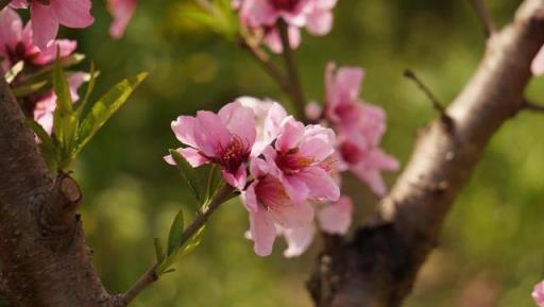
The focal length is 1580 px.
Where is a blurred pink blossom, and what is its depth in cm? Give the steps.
Location: (356, 128)
Edges: (334, 64), (380, 195)
Size in the image = √((380 − 334)² + (195 − 64)²) = 139 px
Physical size ≈ 6.7 cm
Distance from the camera = focal length × physical size ÷ size in the image = 1580 × 6.7 ÷ 139 = 76.2 cm
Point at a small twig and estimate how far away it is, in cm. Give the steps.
Location: (185, 237)
Edges: (118, 306), (232, 187)
Size in the image = √((232 − 118)² + (306 − 187)²) = 165 px
Physical size ≈ 5.7 cm
Distance from the camera = focal length × physical size ÷ size in the image = 1580 × 5.7 ÷ 165 = 54.6 cm
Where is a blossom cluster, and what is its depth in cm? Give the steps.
Location: (264, 163)
Edges: (198, 112), (338, 199)
Size in the image = √((338 − 198)² + (199 − 112)²) = 165 px
Physical size ≈ 5.7 cm
Distance from the camera = focal length × physical size ÷ size in the image = 1580 × 5.7 ÷ 165 = 54.6 cm
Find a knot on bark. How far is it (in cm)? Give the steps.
Location: (60, 214)
Edges: (53, 250), (67, 174)
Size in the image = √((67 − 53)² + (250 − 174)²) = 77 px
Physical size ≈ 2.6 cm
Distance from the camera = focal length × physical size ÷ size in the image = 1580 × 2.6 ÷ 77 = 53.4 cm
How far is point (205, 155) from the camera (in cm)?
55.1
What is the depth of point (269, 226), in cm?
54.7
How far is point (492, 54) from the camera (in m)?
0.77
